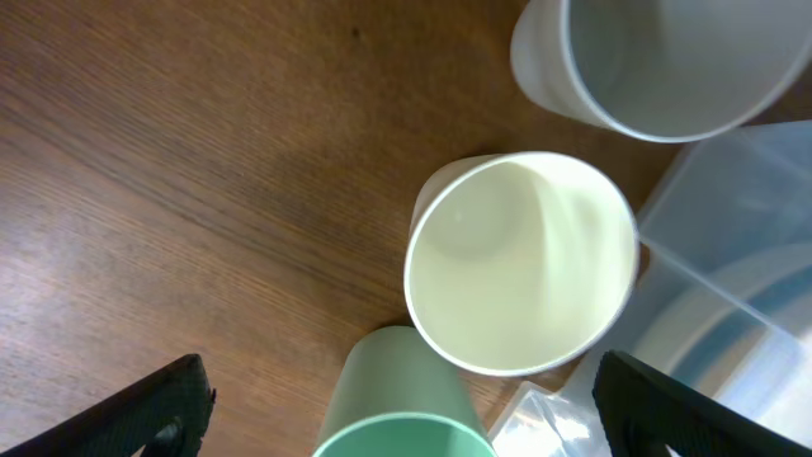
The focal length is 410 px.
**If y counts upward from the bottom of the image, does max(y of the white cup seen at x=520, y=272, y of the teal cup seen at x=401, y=414) equal the y of the white cup seen at x=520, y=272?**
Yes.

**After applying np.flipud to the image, which would appear lower, the teal cup seen at x=401, y=414 or the white cup seen at x=520, y=272?**
The white cup.

